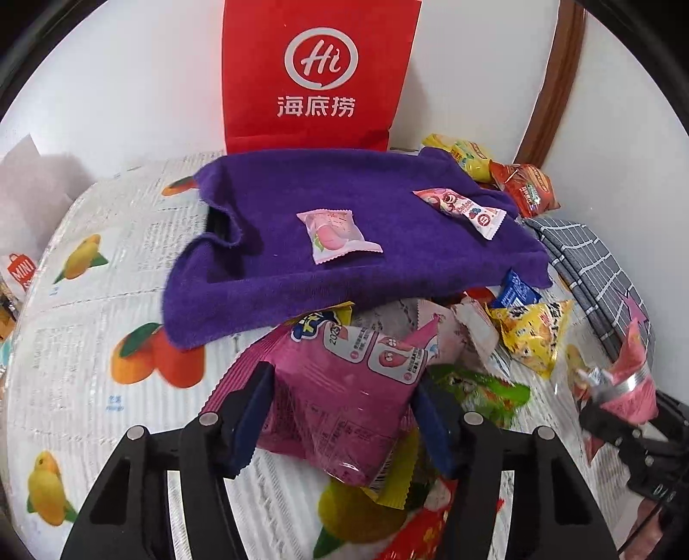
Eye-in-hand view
**What's the as-the-crow-flies distance from the magenta snack bag at (340, 387) to the spot at pixel (348, 379)? Tell me briefly.**
Somewhere around 0.5 centimeters.

**distance from camera to the magenta snack bag at (340, 387)? Tell me briefly.**
Close to 9.9 centimeters.

**is the spot at pixel (456, 175) further away than 79 centimeters from cam
(yes/no)**
no

**How far from the camera would you say the spot at pixel (310, 442) is? Tell me briefly.**
It's about 10.4 centimeters away.

**Which one is farther, camera-wise: the spot at pixel (377, 429) or the spot at pixel (247, 126)? Tell me briefly.**
The spot at pixel (247, 126) is more distant.

**What depth does the camera see the spot at pixel (348, 379) at? Tell me briefly.**
Maybe 9.9 centimeters.

**Pick the nearer of the spot at pixel (198, 431) and the spot at pixel (376, 509). Tell me briefly.**
The spot at pixel (198, 431).

